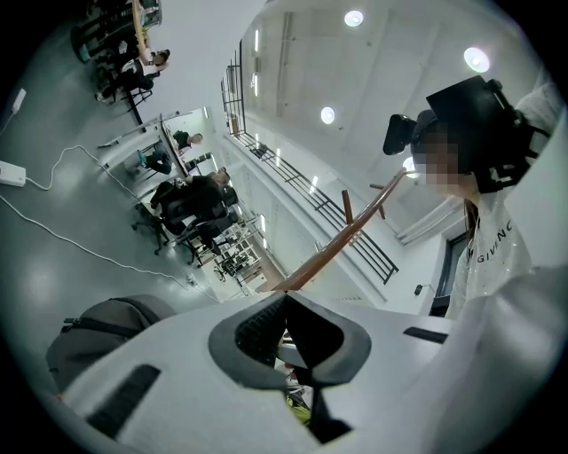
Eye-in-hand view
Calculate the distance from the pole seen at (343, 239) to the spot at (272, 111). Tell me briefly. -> Estimated: 8.65 m.
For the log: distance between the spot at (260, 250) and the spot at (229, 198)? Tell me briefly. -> Just about 6.05 m.
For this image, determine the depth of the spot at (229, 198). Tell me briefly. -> About 1.62 m.
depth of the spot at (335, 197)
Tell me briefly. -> Close to 4.25 m.
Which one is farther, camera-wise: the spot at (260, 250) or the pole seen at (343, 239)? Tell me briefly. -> The spot at (260, 250), by depth.
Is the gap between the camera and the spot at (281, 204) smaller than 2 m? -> no
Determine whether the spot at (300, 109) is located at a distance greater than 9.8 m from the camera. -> no
